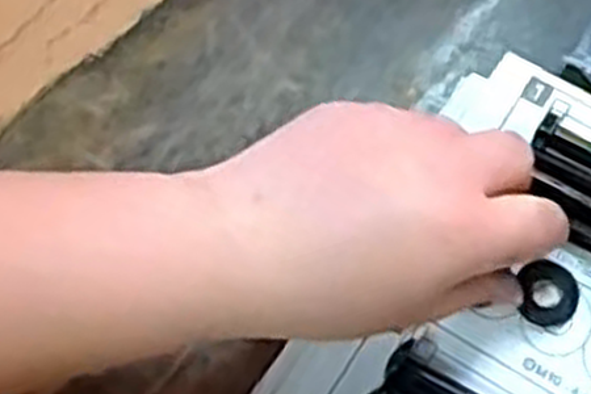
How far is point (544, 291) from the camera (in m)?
0.371
